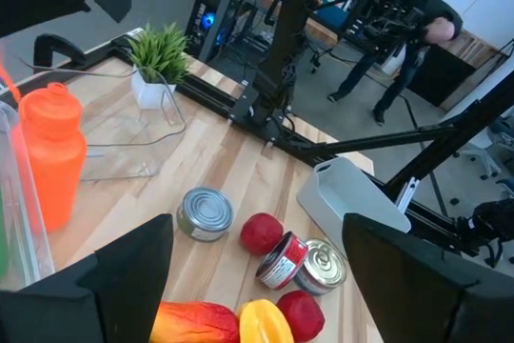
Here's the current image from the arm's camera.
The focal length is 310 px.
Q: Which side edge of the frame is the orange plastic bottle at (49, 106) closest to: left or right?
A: left
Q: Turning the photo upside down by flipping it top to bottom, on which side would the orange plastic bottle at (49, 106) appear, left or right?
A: left
